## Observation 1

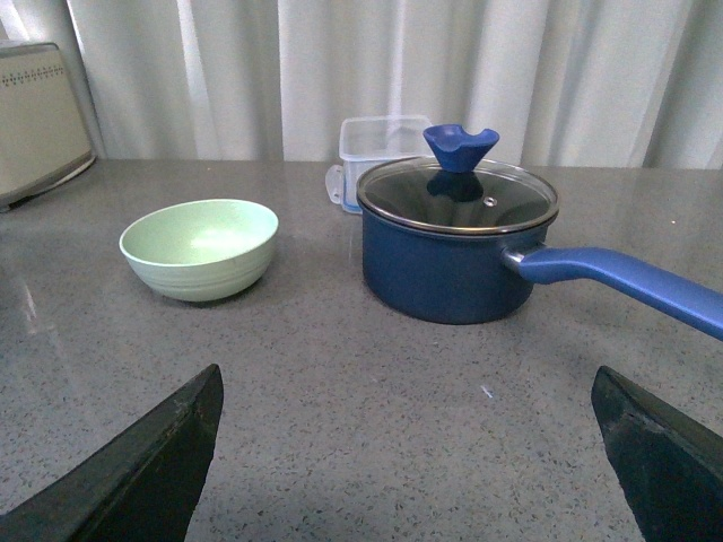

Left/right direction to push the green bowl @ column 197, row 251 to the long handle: right.
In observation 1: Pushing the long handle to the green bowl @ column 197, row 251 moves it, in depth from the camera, farther
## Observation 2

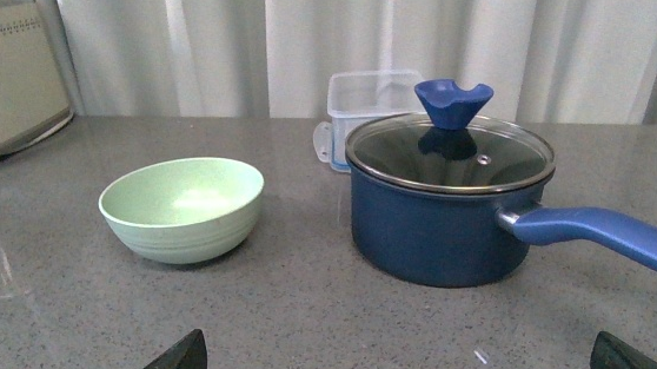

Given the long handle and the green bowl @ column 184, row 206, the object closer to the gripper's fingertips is the long handle.
